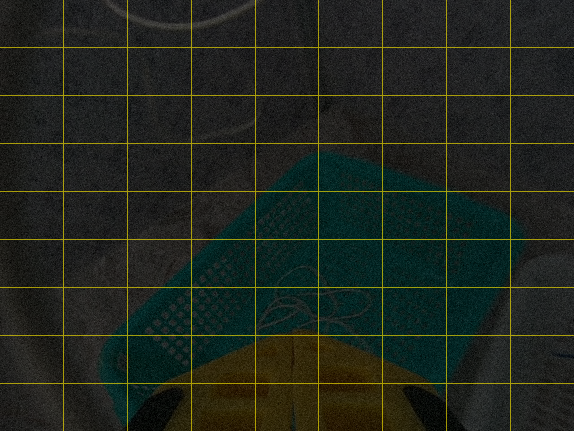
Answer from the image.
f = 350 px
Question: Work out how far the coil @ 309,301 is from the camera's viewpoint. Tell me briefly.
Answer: Somewhere near 43 cm.

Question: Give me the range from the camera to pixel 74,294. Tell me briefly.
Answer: 53 cm.

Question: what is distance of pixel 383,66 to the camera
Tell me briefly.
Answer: The depth is 58 cm.

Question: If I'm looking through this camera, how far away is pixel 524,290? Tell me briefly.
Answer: It's about 28 cm away.

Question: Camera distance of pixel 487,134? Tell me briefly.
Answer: It's about 50 cm away.

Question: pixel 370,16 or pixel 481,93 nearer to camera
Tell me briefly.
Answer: It looks like pixel 481,93 is nearer.

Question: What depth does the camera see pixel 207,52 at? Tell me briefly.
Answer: About 58 cm from the camera.

